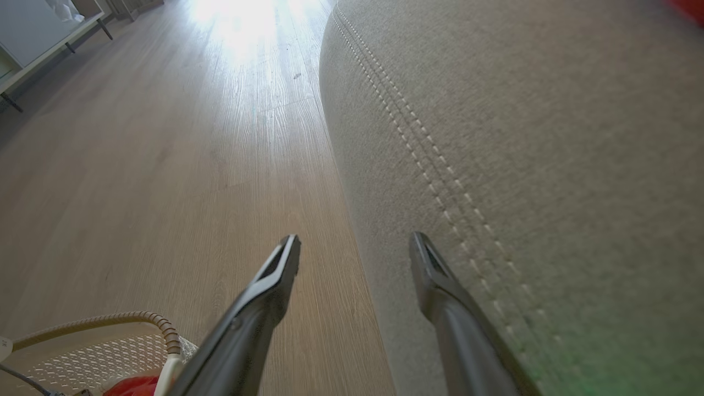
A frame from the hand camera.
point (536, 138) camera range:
8.6cm
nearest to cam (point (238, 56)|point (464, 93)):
point (464, 93)
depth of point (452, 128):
11.5cm
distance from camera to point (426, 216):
11.6cm
